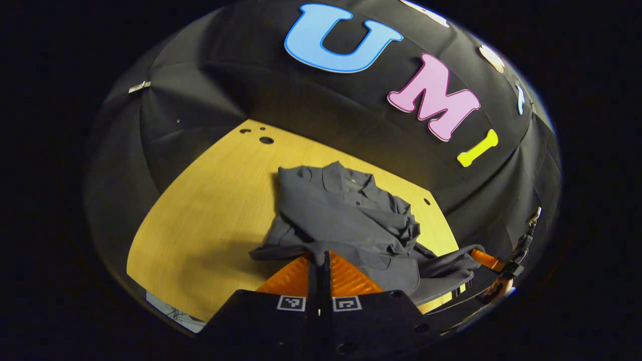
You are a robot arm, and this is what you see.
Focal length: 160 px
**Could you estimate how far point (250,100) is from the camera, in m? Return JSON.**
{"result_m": 0.505}

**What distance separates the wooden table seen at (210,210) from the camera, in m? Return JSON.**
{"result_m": 0.272}

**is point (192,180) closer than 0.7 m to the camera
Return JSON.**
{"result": true}

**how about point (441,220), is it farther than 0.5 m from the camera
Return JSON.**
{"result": true}

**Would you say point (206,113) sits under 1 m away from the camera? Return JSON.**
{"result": true}

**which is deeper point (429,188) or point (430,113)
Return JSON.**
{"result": "point (429,188)"}

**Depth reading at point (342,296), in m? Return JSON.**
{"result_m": 0.070}

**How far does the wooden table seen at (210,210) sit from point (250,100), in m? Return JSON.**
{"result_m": 0.497}

